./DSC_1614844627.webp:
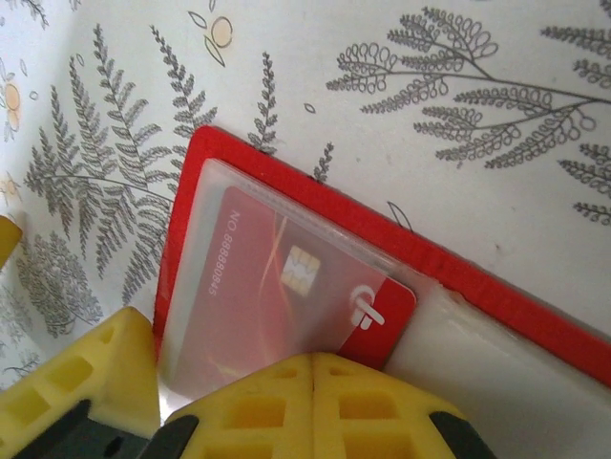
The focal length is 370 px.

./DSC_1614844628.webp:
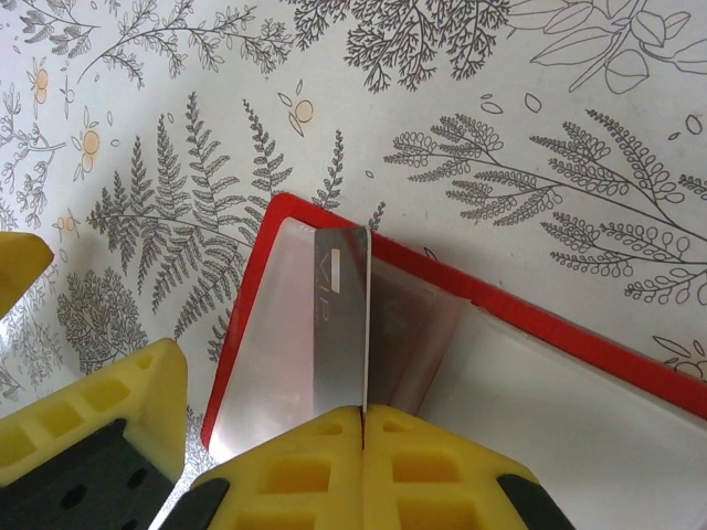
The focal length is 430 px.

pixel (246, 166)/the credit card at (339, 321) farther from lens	pixel (246, 166)
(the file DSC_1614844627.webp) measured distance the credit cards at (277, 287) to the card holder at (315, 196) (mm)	26
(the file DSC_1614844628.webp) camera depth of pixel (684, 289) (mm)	96
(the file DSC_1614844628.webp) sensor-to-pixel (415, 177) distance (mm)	126
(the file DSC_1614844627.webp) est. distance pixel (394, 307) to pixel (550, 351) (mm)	30
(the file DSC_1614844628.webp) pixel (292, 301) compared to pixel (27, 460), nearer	pixel (27, 460)
